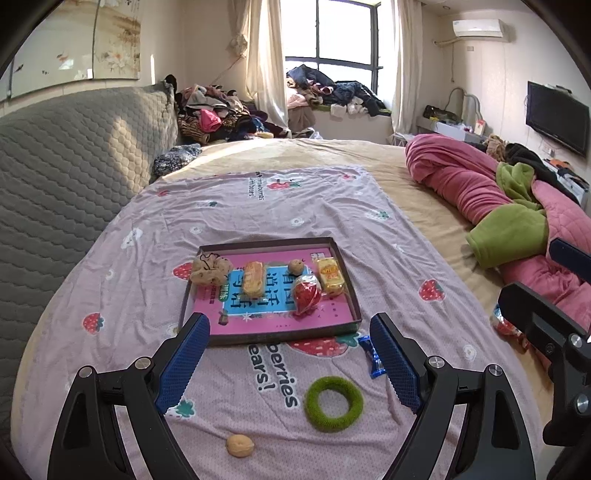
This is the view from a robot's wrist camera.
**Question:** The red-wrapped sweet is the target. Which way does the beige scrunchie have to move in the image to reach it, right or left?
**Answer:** right

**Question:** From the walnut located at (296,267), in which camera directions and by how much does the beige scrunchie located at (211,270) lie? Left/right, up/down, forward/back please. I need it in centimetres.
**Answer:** left 15.4, down 0.4, back 5.8

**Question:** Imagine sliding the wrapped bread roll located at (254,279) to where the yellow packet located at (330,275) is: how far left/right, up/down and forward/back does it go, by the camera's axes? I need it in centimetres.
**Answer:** right 14.1, up 0.6, forward 0.8

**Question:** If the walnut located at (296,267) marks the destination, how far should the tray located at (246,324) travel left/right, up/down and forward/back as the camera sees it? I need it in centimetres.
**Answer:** right 8.7, up 9.4, forward 7.5

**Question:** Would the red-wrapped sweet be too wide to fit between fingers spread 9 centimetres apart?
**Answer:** no

